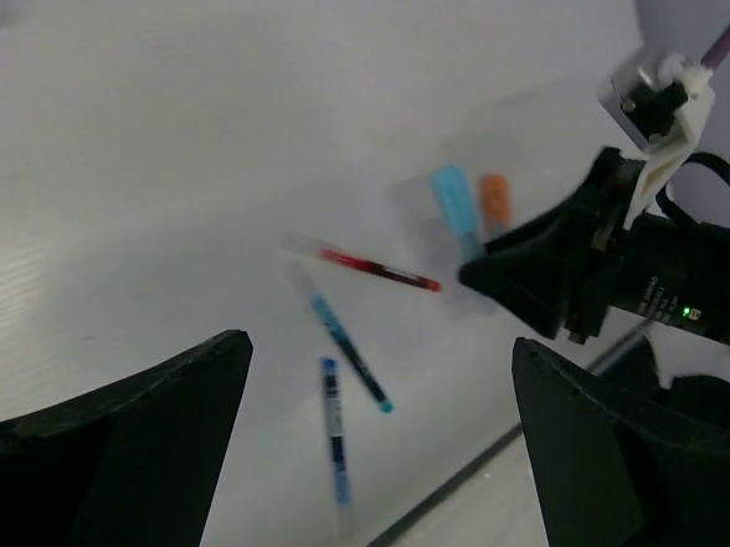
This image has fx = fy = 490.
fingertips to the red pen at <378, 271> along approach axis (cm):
17.8
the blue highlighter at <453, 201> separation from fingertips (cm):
20.1
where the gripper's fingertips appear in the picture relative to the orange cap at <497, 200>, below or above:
below
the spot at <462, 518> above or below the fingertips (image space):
below
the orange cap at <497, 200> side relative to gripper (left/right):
right
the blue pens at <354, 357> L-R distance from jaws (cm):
left by 2.8
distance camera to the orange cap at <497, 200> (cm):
44.7
